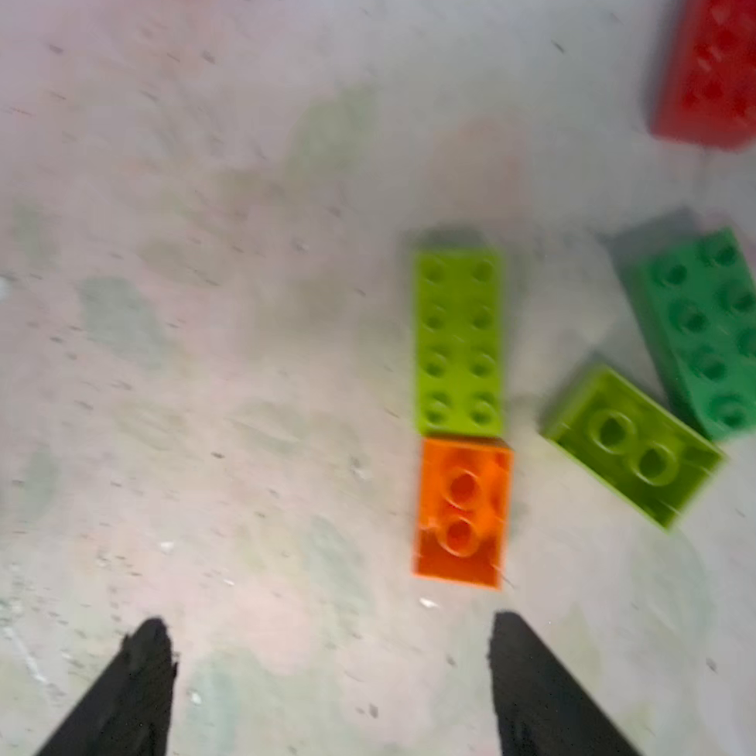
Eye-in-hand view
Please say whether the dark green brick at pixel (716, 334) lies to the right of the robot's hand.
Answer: Yep.
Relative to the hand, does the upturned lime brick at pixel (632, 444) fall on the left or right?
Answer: Right.
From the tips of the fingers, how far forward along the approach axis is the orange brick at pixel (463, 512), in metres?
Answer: 0.083 m.
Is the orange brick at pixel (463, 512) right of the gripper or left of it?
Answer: Right.
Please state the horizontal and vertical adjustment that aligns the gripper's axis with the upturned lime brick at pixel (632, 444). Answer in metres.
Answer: 0.108 m to the right, then 0.024 m down.
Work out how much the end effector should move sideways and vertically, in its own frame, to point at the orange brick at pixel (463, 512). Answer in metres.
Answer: 0.053 m to the right, then 0.051 m down.
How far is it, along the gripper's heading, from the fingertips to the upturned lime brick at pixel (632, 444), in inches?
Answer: 3.4 in.
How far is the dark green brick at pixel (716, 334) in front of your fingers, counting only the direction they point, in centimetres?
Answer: 9.8 cm.
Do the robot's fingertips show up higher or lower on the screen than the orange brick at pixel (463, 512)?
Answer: Lower.
